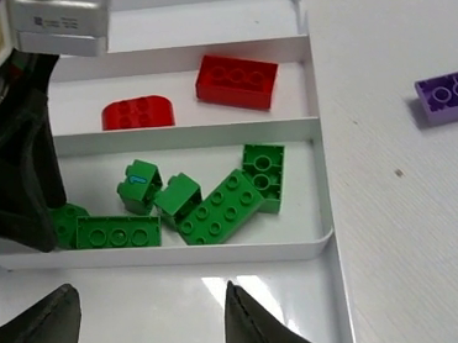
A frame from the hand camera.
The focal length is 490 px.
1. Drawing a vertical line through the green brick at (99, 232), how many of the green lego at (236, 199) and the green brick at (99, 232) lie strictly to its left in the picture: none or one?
none
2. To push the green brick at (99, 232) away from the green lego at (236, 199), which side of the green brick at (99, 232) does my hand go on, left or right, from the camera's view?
right
